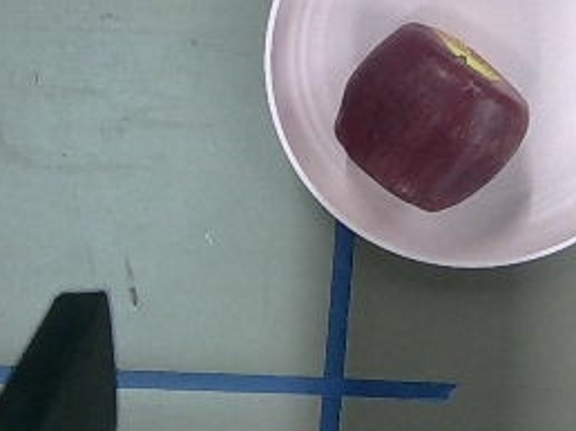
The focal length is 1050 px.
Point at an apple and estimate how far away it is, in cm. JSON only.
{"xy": [432, 121], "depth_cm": 42.0}
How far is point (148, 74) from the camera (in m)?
0.49
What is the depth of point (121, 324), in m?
0.52
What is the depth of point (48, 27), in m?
0.48
